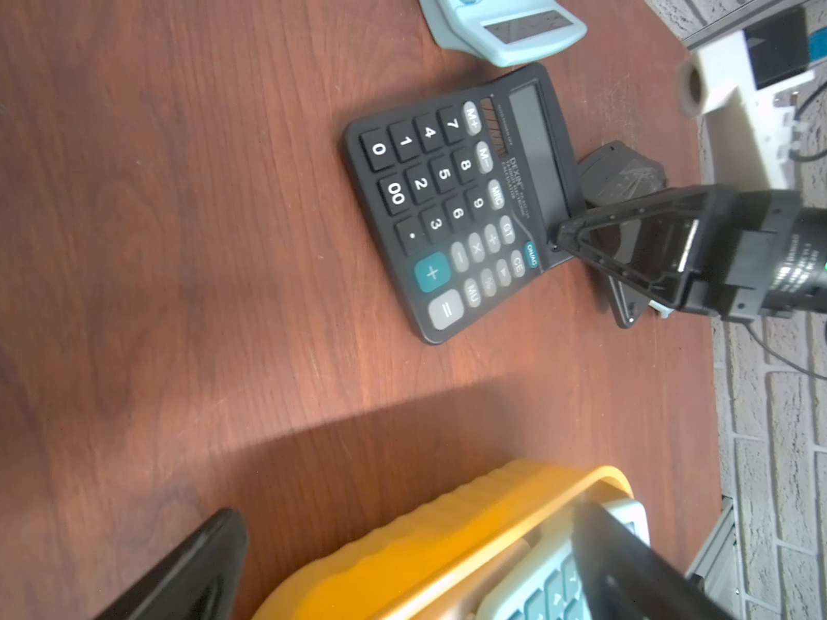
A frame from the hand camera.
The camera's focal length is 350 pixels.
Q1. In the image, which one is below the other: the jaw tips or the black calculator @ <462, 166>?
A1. The jaw tips appear below the black calculator @ <462, 166> in the image.

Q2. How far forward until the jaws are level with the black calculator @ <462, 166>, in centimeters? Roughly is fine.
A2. Still 16 cm.

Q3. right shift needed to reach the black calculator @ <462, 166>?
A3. Yep.

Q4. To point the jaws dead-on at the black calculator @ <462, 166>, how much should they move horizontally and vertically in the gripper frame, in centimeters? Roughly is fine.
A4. You'd move 3 cm to the right and 7 cm up.

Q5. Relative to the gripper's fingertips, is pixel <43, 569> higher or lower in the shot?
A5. Pixel <43, 569> is lower in the shot.

